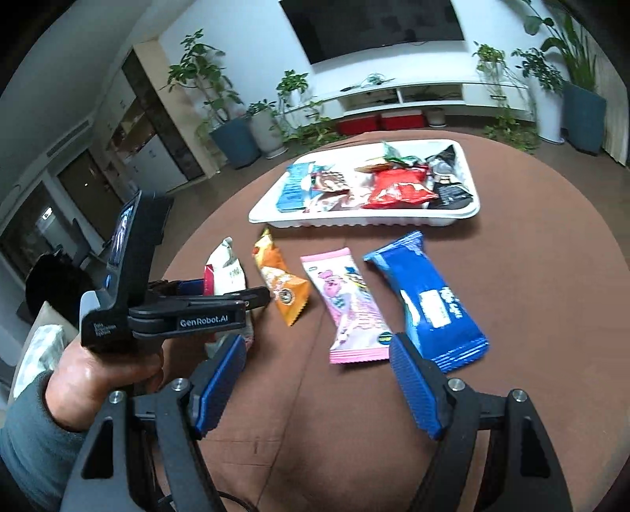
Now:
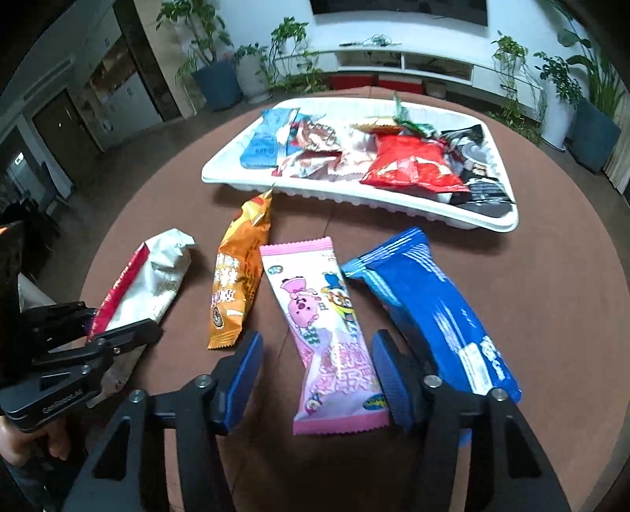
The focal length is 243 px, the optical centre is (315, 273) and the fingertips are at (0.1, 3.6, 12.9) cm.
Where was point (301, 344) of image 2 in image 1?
[333, 308]
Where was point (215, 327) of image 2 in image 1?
[285, 305]
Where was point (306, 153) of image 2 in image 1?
[325, 194]
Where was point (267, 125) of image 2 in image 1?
[293, 177]
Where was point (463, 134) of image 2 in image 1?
[436, 156]
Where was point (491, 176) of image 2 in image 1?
[454, 182]
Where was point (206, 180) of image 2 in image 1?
[254, 221]
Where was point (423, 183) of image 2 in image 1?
[404, 199]
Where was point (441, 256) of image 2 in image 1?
[429, 246]
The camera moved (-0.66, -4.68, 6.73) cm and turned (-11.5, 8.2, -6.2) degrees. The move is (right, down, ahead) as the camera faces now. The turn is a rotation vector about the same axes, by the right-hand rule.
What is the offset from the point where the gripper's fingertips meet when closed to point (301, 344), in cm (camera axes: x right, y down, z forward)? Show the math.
Match in image 1: (333, 308)
Lens distortion: small
Without the rotation = (333, 308) rotated by (11.5, -8.2, 6.2) degrees = (297, 259)
Shift in y = 259 - 344 = -85 px
Pixels from centre = 259 - 273 = -14 px
Depth = (focal length * move down - pixels from centre * move ahead) / shift = (243 * (-4.68) - (-14) * 6.73) / (-85) = (-1137.24 - (-94.22)) / (-85) = -1043.02 / (-85) = 12.3 cm
Right of the camera = (x - centre x) * depth / focal length = (301 - 315) * 12.3 / 243 = -0.7 cm
Down from the camera = (y - centre y) * depth / focal length = (344 - 273) * 12.3 / 243 = 3.6 cm
From the fingertips = (right, down, depth) - fingertips = (-0.7, 3.6, 12.3) - (0.1, 3.6, 12.9) = (-0.8, 0.0, -0.6) cm
If I closed now, would that point be between the fingertips? yes
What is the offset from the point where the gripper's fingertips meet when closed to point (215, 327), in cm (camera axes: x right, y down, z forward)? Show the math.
Match in image 1: (285, 305)
Lens distortion: small
Without the rotation = (285, 305) rotated by (11.5, -8.2, 6.2) degrees = (248, 251)
Shift in y = 251 - 327 = -76 px
Pixels from centre = 251 - 273 = -22 px
Depth = (focal length * move down - pixels from centre * move ahead) / shift = (243 * (-4.68) - (-22) * 6.73) / (-76) = (-1137.24 - (-148.06)) / (-76) = -989.18 / (-76) = 13.0 cm
Right of the camera: about -5.9 cm
Down from the camera: about 3.2 cm
From the fingertips = (right, down, depth) - fingertips = (-5.9, 3.2, 13.0) - (0.1, 3.6, 12.9) = (-6.0, -0.4, 0.1) cm
If I closed now, would that point be between the fingertips? no
